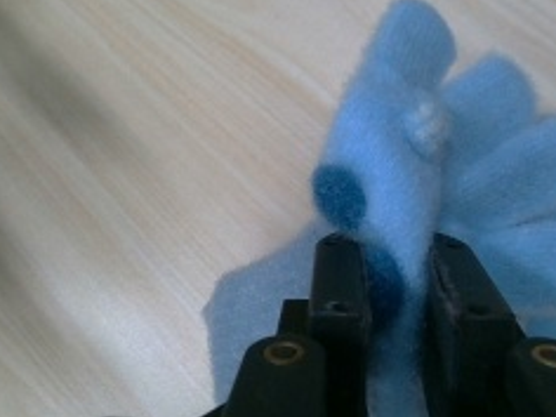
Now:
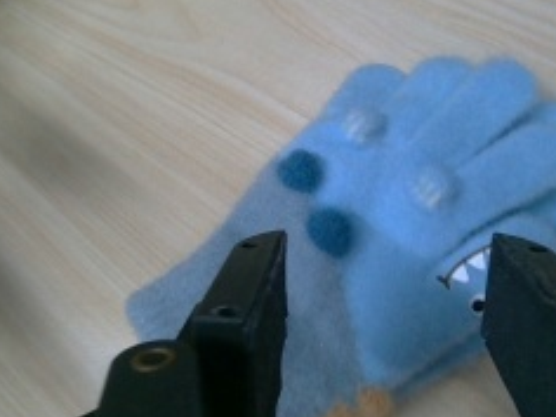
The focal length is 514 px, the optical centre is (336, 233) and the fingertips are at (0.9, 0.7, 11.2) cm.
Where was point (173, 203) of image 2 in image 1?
[215, 187]
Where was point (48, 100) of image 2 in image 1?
[80, 44]
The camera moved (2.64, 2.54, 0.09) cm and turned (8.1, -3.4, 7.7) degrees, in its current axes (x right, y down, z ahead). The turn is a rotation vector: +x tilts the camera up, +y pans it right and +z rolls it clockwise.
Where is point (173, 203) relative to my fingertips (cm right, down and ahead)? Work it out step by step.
Same point in image 1: (215, 187)
Lens distortion: small
Without the rotation = (215, 187) rotated by (-8.1, 3.4, -7.7) degrees = (247, 274)
Parallax in x = 247 − 173 = 74 px
Pixels from centre = 247 − 336 = -89 px
Depth = (focal length × move right − pixels from centre × move ahead) / parallax = (514 × 2.64 − (-89) × 0.09) / 74 = (1356.96 − (-8.01)) / 74 = 1364.97 / 74 = 18.4 cm
Right of the camera = (x − centre x) × depth / focal length = (173 − 336) × 18.4 / 514 = -5.8 cm
Down from the camera = (y − centre y) × depth / focal length = (203 − 233) × 18.4 / 514 = -1.1 cm
Offset = (right, down, depth) − fingertips = (-5.8, -1.1, 18.4) − (0.9, 0.7, 11.2) = (-6.7, -1.8, 7.2) cm
Is that point where the fingertips would close? no
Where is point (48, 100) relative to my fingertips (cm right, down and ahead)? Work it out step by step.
Same point in image 1: (80, 44)
Lens distortion: small
Without the rotation = (80, 44) rotated by (-8.1, 3.4, -7.7) degrees = (108, 158)
Parallax in x = 108 − 48 = 60 px
Pixels from centre = 108 − 336 = -228 px
Depth = (focal length × move right − pixels from centre × move ahead) / parallax = (514 × 2.64 − (-228) × 0.09) / 60 = (1356.96 − (-20.52)) / 60 = 1377.48 / 60 = 23.0 cm
Right of the camera = (x − centre x) × depth / focal length = (48 − 336) × 23.0 / 514 = -12.9 cm
Down from the camera = (y − centre y) × depth / focal length = (100 − 233) × 23.0 / 514 = -6.0 cm
Offset = (right, down, depth) − fingertips = (-12.9, -6.0, 23.0) − (0.9, 0.7, 11.2) = (-13.8, -6.7, 11.8) cm
Is that point where the fingertips would close? no
